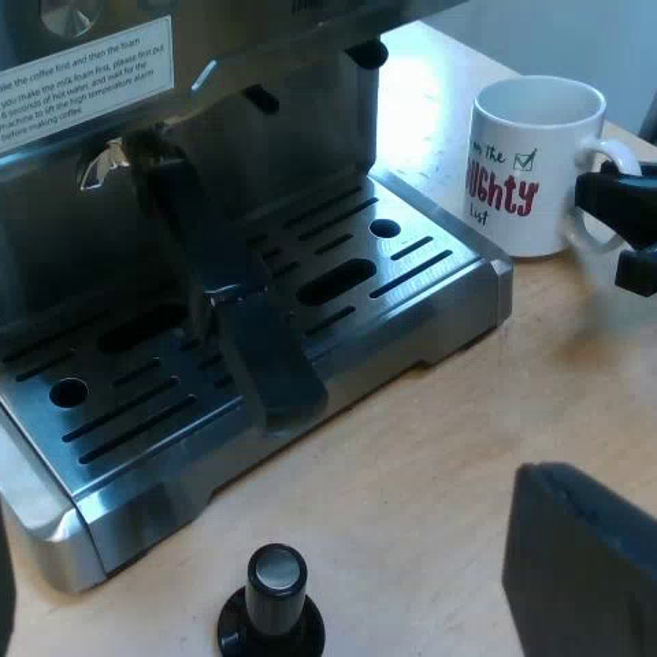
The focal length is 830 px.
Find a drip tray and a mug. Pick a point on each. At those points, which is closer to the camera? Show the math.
Drip tray: pixel (129, 407), depth ~ 41.1 cm
Mug: pixel (505, 192), depth ~ 53.3 cm
Depths: 41.1 < 53.3
Answer: drip tray
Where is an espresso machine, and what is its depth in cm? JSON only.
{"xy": [107, 212], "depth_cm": 43.3}
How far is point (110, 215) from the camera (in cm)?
43.6
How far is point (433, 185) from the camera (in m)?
0.629
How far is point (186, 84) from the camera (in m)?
0.273
